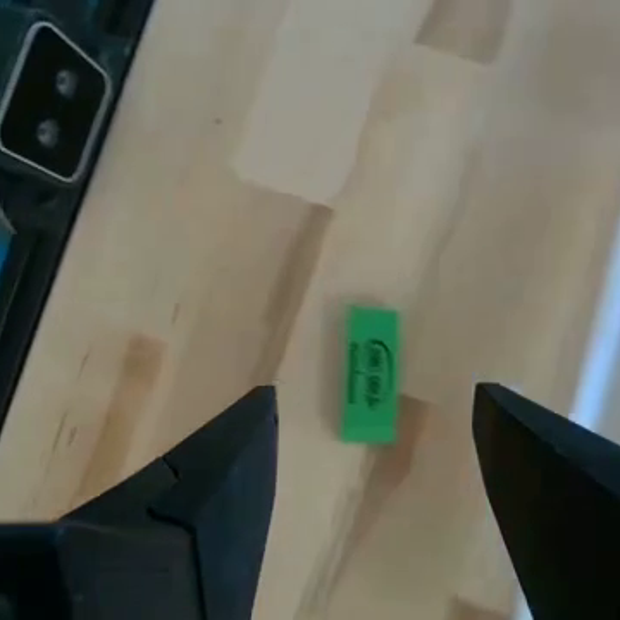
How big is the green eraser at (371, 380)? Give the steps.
True span: about 4.8 cm
Edge pixels: (368, 440), (375, 308)
Apparent span = sqrt((375 - 368)^2 + (440 - 308)^2) = 132 px
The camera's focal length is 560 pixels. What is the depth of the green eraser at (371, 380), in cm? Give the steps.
Distance = focal length * true span / apparent span = 560 * 4.8 / 132 = 20.4 cm
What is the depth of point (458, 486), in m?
0.200
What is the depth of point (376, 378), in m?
0.201
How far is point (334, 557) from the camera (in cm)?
20.3
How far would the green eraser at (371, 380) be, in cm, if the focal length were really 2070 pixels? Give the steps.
Distance = focal length * true span / apparent span = 2070 * 4.8 / 132 = 75.3 cm
